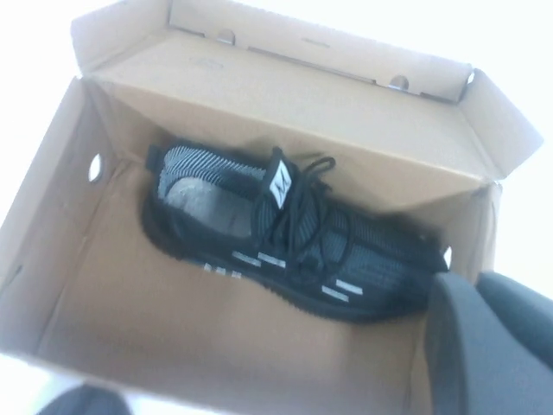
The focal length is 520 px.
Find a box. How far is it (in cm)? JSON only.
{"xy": [423, 136], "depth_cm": 42.4}
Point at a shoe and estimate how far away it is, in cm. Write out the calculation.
Pixel: (237, 215)
Edges: (266, 287), (318, 160)
Size in the image = √((318 − 266)² + (287 − 160)²) = 137 px
True size ≈ 11.4 cm
Depth = focal length × true size / size in the image = 520 × 11.4 / 137 = 43.3 cm
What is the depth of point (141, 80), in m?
0.394
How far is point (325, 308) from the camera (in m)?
0.426
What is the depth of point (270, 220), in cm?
39.2
